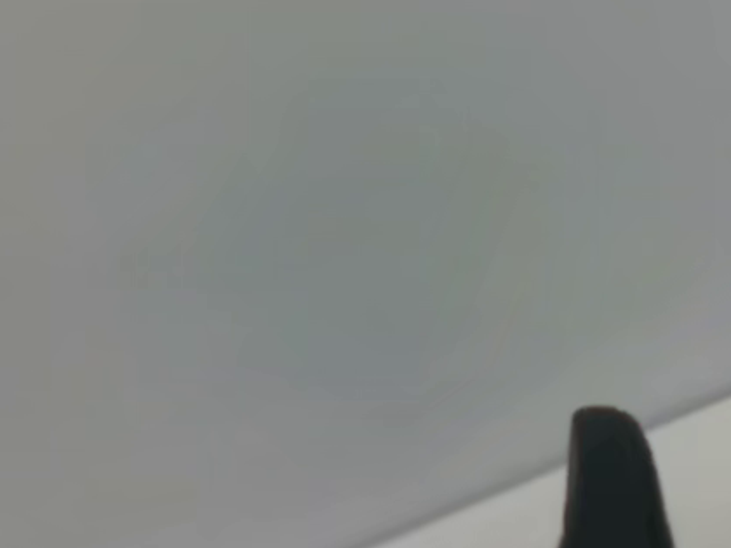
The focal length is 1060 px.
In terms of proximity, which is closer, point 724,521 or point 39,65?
point 39,65

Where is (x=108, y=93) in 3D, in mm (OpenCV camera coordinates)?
(-162, -115, 686)

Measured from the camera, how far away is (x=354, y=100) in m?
0.76

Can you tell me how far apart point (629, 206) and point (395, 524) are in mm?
356

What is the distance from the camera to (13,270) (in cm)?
71.4

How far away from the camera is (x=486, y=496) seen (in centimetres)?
101.3

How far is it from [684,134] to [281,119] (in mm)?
380

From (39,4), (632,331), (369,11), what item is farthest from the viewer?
(632,331)

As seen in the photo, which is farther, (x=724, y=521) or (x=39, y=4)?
(x=724, y=521)

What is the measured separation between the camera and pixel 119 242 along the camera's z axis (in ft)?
2.41

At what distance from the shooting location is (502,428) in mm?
983

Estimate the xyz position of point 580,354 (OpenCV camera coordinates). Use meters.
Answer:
(0.200, 0.075, 0.983)

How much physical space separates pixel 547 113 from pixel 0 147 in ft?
1.34

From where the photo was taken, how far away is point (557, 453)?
1.03 metres

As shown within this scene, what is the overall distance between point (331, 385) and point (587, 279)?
0.827 feet

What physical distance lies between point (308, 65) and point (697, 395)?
584 mm

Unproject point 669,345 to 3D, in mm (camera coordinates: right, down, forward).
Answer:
(297, 70, 1033)

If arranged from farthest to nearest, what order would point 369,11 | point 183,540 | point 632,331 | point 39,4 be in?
point 632,331, point 183,540, point 369,11, point 39,4

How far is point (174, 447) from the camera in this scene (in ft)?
2.74

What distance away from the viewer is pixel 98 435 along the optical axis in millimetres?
800

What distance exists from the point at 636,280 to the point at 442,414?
0.717 ft

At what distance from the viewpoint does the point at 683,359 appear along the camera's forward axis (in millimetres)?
1052
